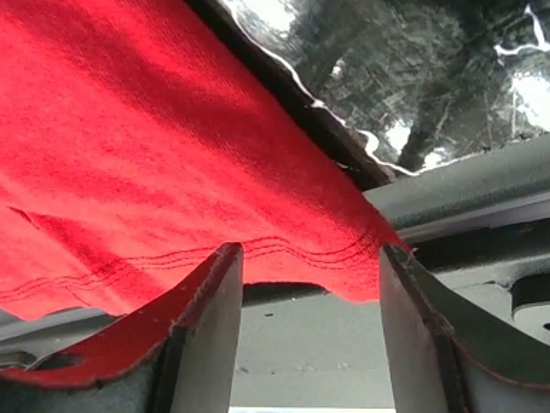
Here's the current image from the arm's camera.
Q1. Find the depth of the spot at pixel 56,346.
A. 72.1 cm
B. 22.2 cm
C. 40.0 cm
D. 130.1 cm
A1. C

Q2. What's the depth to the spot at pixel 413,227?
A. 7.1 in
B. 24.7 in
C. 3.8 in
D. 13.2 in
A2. A

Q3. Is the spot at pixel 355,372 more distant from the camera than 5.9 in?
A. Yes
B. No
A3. A

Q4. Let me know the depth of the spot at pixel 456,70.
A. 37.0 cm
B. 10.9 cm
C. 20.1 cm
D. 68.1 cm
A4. B

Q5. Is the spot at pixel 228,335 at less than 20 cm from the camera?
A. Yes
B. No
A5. A

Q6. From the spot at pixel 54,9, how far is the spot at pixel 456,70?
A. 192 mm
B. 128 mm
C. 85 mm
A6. C

